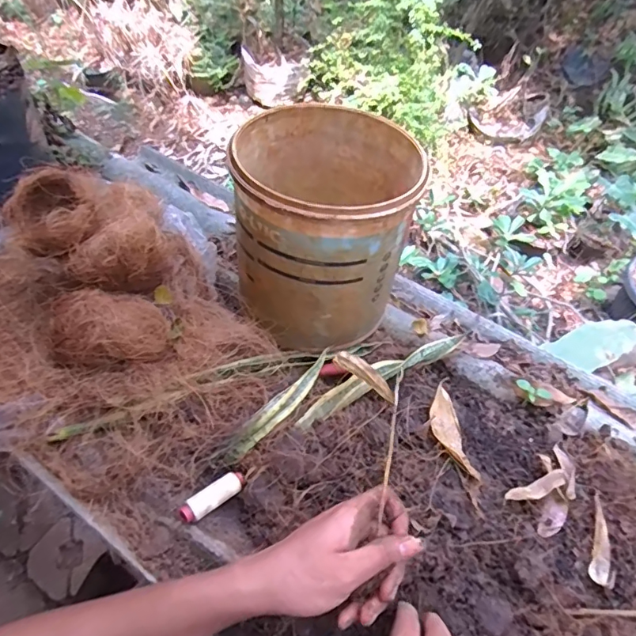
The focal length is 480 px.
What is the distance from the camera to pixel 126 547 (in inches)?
16.09

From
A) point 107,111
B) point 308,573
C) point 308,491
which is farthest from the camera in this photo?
point 107,111

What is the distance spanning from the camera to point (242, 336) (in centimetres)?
49.2

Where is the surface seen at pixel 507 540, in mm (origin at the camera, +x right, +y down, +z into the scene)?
(160, 188, 404)

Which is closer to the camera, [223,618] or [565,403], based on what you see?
[223,618]

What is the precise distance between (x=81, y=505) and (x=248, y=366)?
0.629 feet

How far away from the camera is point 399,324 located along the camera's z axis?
0.56 meters

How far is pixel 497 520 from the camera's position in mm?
422

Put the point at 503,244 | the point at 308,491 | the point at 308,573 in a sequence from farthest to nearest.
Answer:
the point at 503,244 → the point at 308,491 → the point at 308,573

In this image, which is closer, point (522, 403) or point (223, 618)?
point (223, 618)

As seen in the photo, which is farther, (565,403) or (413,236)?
(413,236)

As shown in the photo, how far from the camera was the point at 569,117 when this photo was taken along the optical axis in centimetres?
214.7

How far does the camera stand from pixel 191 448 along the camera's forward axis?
1.454 ft

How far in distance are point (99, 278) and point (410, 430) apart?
1.094 feet

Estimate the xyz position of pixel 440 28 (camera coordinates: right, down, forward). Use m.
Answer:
(0.447, -1.061, 1.755)

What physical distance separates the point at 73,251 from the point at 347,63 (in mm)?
1908

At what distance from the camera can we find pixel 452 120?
1.89m

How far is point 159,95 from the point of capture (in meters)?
2.31

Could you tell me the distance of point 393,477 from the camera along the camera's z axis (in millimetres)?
424

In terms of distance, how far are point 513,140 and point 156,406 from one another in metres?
2.25

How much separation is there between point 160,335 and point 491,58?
2.48 m

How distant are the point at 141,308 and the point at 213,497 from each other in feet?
0.63

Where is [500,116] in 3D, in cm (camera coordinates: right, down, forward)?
(86.3, -95.3, 227.1)
